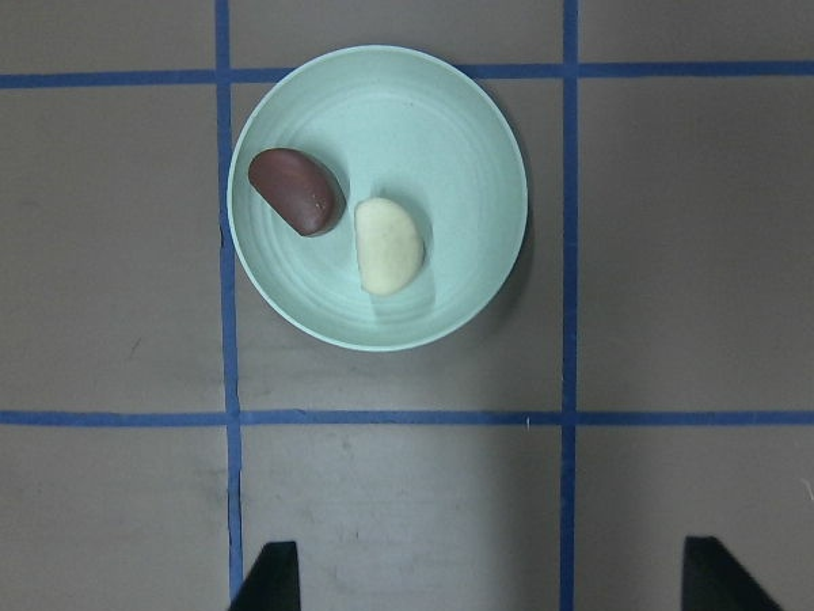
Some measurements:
hand lateral shift for the green plate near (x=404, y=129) ... Left by 1.4 in.
measured depth of the green plate ... 17.2 in.
the green plate vert. offset from the tool axis, wrist cam ... Up by 6.5 in.
